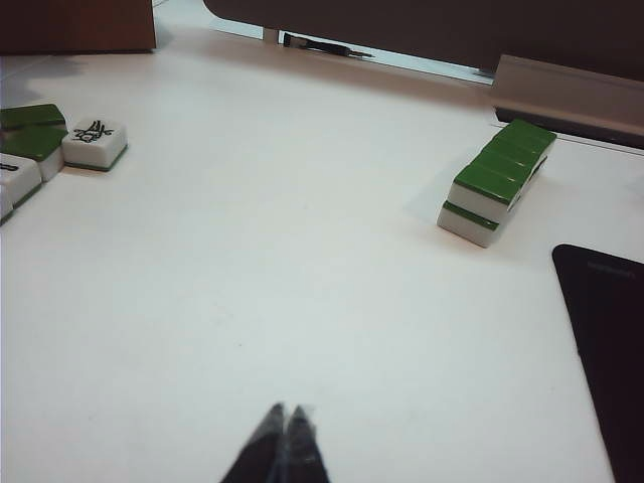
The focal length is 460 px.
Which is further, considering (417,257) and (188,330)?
(417,257)

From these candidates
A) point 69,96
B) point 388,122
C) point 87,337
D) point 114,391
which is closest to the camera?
point 114,391

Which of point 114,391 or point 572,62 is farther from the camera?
point 572,62

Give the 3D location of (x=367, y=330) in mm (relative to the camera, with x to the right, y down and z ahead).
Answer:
(22, 52, 271)

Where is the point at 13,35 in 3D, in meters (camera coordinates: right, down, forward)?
(-0.338, -0.221, 0.485)

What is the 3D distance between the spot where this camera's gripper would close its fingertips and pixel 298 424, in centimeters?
13.3

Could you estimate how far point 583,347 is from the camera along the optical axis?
0.283 m

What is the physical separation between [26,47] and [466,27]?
0.532 m

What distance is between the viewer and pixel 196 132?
0.429 m

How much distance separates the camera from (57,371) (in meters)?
0.222

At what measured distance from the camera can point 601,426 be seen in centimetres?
24.2

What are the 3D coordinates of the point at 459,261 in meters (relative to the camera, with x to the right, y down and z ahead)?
(0.095, 0.014, 0.337)

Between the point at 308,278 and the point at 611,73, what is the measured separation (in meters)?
0.572

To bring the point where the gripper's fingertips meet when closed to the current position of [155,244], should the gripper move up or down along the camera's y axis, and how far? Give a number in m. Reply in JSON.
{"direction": "up", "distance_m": 0.037}

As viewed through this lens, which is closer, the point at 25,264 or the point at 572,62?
the point at 25,264

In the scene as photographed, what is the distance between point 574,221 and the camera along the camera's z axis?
1.331 ft

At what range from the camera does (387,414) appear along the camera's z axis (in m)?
0.230

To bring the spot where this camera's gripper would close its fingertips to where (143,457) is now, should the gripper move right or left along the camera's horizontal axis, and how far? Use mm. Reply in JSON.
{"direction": "left", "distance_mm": 71}

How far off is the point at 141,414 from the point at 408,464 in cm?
12.5

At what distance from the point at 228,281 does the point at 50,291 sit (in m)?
0.098

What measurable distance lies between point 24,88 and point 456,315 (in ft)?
1.491

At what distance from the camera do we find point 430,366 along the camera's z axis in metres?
0.257

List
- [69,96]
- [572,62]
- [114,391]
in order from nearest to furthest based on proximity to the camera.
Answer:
[114,391] < [69,96] < [572,62]

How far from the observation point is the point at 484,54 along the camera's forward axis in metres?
0.633

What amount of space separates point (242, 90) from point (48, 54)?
8.68 inches

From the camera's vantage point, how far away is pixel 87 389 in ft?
0.711

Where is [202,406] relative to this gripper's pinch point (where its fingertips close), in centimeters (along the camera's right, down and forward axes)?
(-5.2, 4.0, 12.4)
